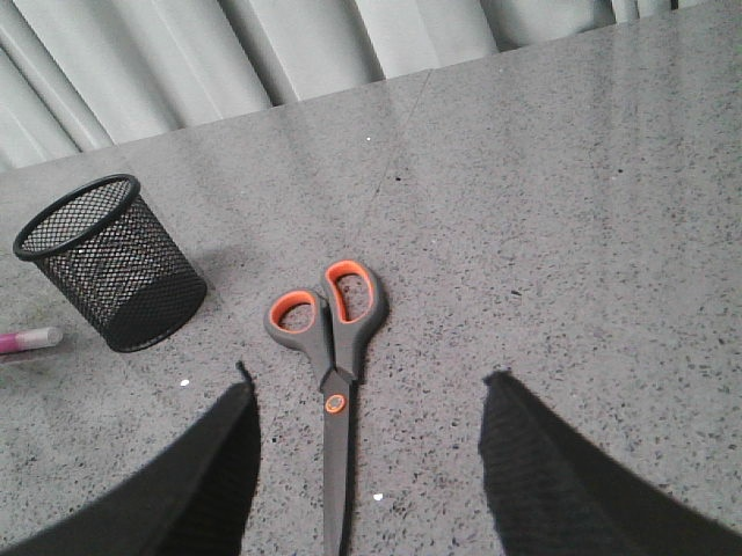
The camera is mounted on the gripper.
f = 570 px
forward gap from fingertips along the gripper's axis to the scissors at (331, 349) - 19 centimeters
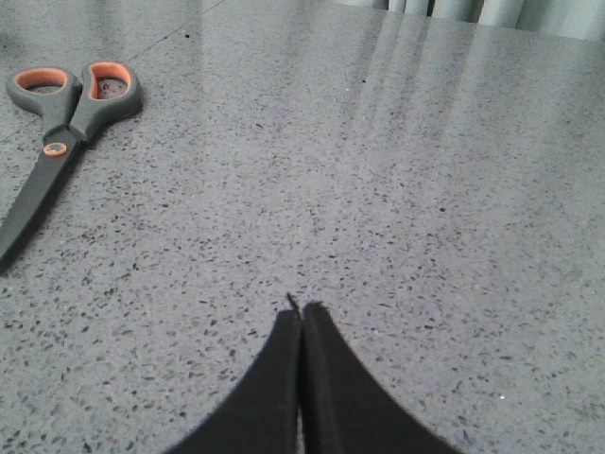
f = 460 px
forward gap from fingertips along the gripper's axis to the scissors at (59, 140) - 15 centimeters
